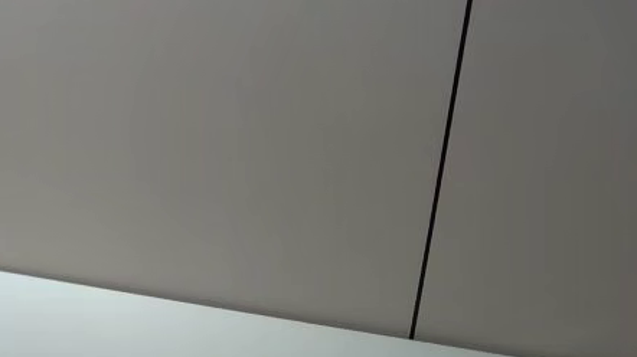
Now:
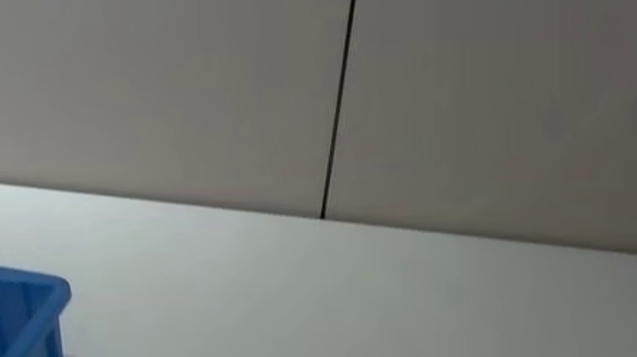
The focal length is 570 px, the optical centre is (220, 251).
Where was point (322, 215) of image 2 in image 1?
[411, 335]
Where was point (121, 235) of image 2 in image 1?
[210, 347]
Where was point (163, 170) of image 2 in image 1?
[252, 283]
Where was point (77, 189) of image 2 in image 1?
[167, 296]
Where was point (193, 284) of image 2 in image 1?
out of view
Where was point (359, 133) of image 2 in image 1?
[451, 256]
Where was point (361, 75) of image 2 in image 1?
[453, 201]
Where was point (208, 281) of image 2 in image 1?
out of view
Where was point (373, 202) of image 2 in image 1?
[465, 324]
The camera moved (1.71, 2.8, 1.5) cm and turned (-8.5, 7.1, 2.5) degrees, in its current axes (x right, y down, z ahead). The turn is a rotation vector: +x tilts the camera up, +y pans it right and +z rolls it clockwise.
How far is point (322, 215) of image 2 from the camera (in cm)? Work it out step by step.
Same point in image 1: (411, 335)
Lens distortion: small
With the camera's turn undone = (411, 335) rotated by (8.5, -7.1, -2.5) degrees = (335, 242)
Shift in y = 242 - 215 = 27 px
Pixels from centre = 242 - 251 = -9 px
Depth = (focal length * move down - pixels from centre * move ahead) / shift = (570 * 2.8 - (-9) * 1.5) / 27 = (1596 - (-13.5)) / 27 = 1609.5 / 27 = 59.6 cm
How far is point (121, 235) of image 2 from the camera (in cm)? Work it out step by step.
Same point in image 1: (210, 347)
Lens distortion: small
With the camera's turn undone = (210, 347) rotated by (8.5, -7.1, -2.5) degrees = (142, 264)
Shift in y = 264 - 235 = 29 px
Pixels from centre = 264 - 251 = 13 px
Depth = (focal length * move down - pixels from centre * move ahead) / shift = (570 * 2.8 - 13 * 1.5) / 29 = (1596 - 19.5) / 29 = 1576.5 / 29 = 54.4 cm
